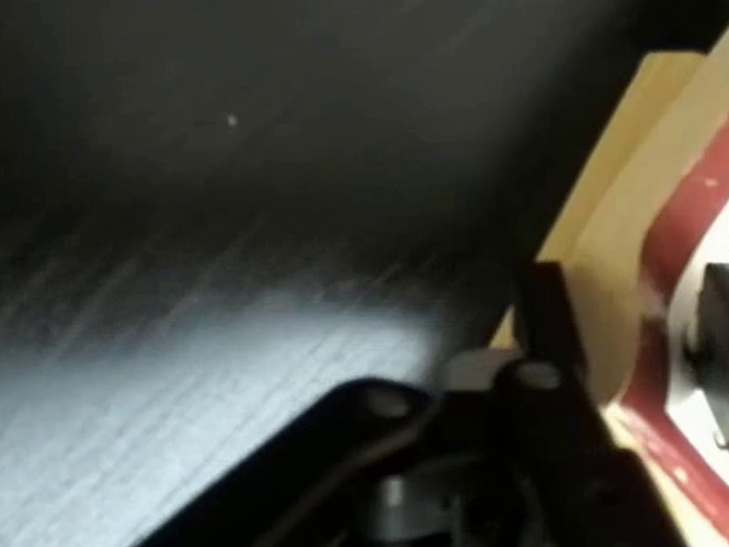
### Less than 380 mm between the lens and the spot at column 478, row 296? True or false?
true

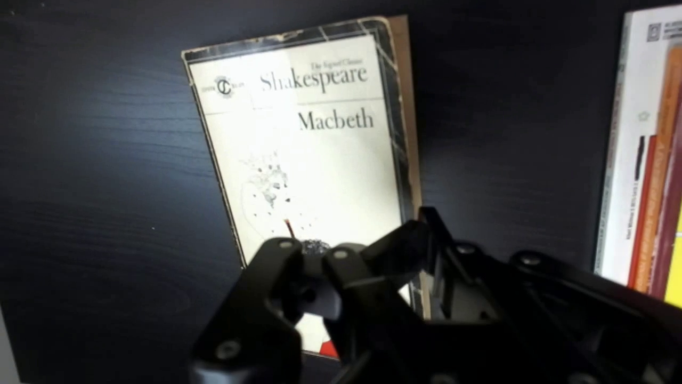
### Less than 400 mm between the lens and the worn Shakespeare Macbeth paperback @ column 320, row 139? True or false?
true

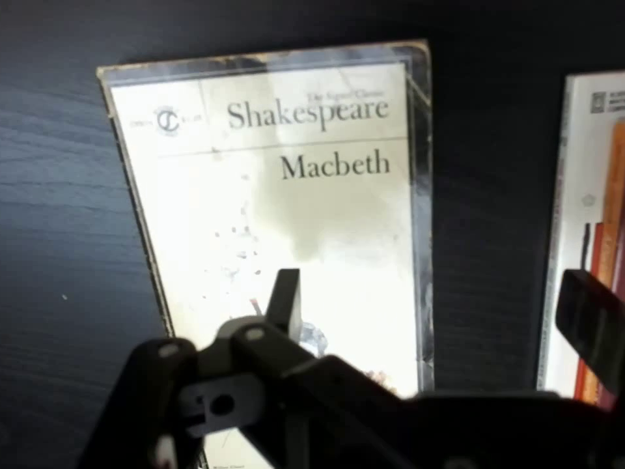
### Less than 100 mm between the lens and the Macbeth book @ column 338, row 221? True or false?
false

